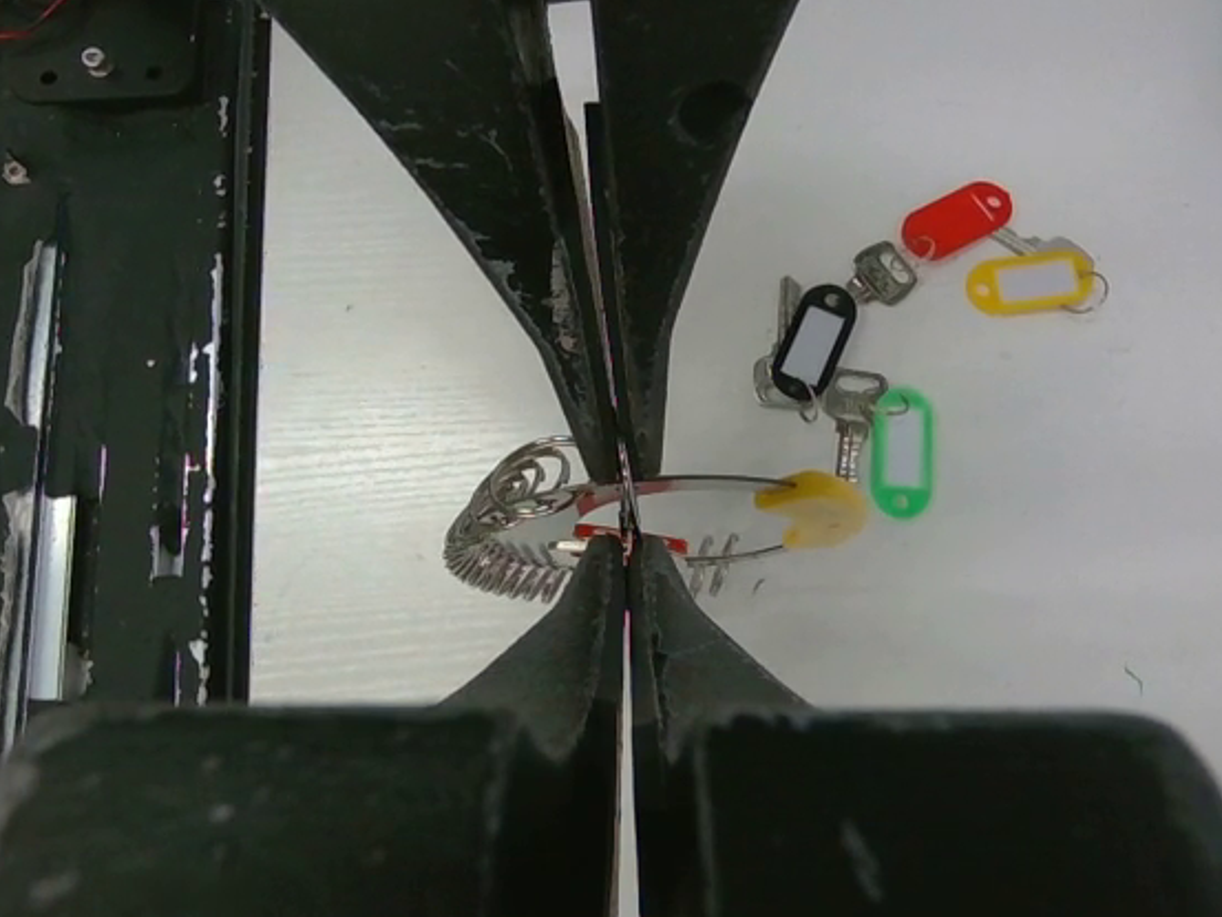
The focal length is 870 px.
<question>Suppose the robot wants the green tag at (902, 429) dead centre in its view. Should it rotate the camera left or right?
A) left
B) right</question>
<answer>B)</answer>
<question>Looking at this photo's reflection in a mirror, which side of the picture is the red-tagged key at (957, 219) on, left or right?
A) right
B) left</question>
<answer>B)</answer>
